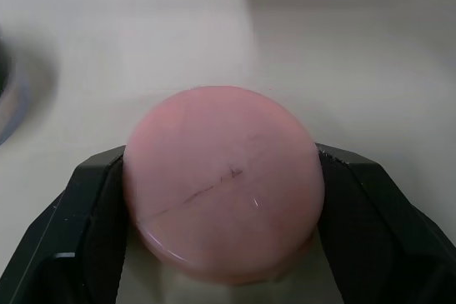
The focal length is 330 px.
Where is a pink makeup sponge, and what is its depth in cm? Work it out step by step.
Pixel: (223, 176)
Edge pixels: (124, 185), (323, 185)
Apparent size = 323 - 124 = 199 px
True size ≈ 5.0 cm
Distance = focal length * true size / apparent size = 330 * 5.0 / 199 = 8.3 cm
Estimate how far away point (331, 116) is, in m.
0.109
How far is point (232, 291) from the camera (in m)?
0.083
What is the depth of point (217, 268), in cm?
7.4
